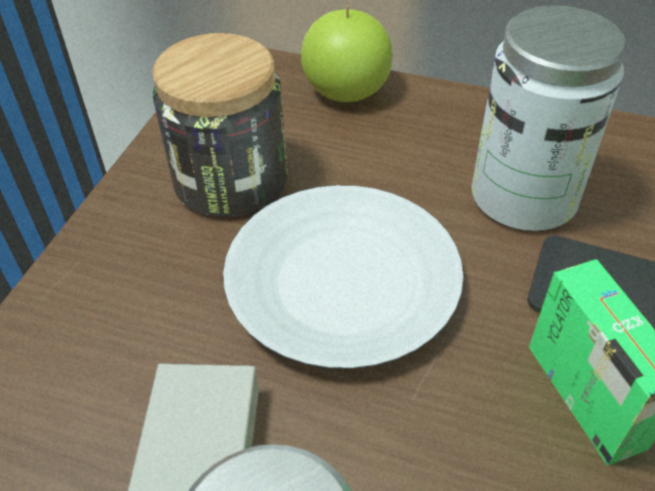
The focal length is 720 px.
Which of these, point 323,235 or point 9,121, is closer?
point 323,235

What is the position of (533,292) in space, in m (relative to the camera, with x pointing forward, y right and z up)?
(0.478, 0.139, -0.032)

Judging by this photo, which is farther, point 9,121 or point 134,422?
point 9,121

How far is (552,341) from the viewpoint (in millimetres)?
426

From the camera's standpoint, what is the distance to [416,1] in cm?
219.5

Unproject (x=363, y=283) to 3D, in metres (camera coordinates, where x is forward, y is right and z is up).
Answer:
(0.492, 0.024, -0.026)

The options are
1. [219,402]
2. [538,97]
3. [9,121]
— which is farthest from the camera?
[9,121]

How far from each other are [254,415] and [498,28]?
189.5cm

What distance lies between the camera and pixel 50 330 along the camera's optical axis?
0.473m

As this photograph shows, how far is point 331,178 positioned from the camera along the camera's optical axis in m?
0.570

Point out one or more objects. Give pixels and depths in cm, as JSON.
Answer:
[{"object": "box", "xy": [607, 361], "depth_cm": 37.5}, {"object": "jar", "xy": [546, 114], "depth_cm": 44.7}]

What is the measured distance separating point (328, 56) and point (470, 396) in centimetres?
30.3

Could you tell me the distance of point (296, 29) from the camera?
209.0 centimetres

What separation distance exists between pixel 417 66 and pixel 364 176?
1.467m

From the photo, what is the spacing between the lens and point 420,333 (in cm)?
44.6

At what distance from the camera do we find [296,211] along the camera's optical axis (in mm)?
525

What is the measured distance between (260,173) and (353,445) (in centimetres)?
20.6

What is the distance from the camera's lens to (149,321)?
47.7cm
